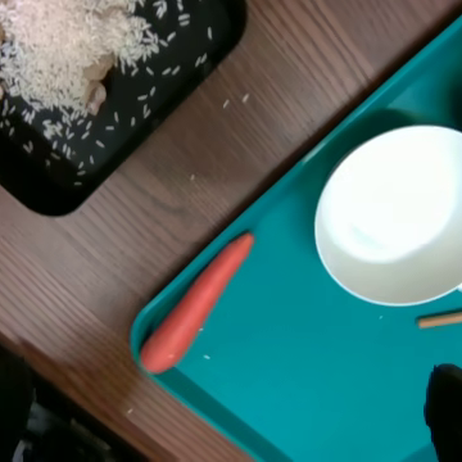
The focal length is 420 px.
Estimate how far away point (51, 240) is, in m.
0.320
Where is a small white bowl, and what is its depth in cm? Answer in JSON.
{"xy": [412, 209], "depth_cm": 29.9}
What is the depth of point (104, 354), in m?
0.358
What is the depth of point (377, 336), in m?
0.345
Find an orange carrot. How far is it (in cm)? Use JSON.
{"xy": [167, 345], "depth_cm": 31.6}
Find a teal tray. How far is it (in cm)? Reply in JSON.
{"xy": [300, 372], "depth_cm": 35.9}
